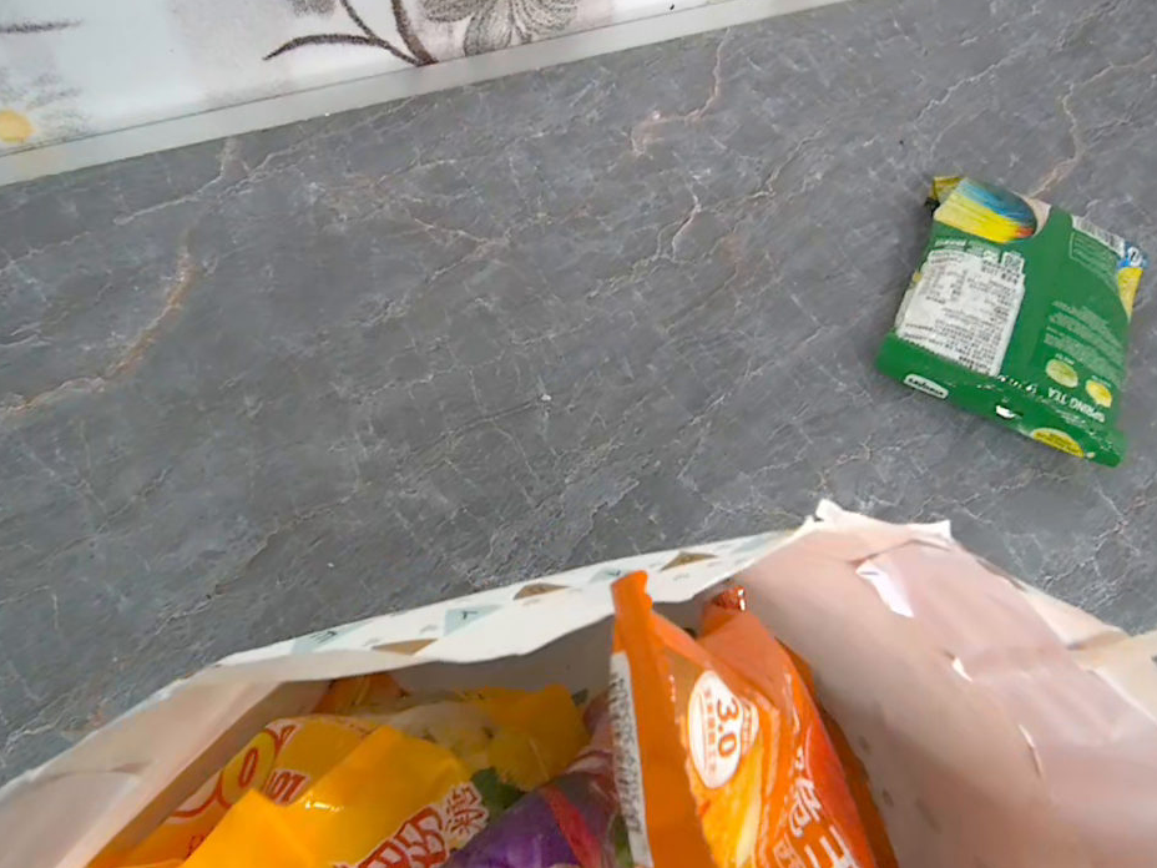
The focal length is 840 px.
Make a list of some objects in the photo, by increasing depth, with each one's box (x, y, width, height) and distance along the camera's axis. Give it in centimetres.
1. yellow snack package: [112, 715, 266, 153]; 19.6 cm
2. green snack package: [876, 178, 270, 287]; 45.6 cm

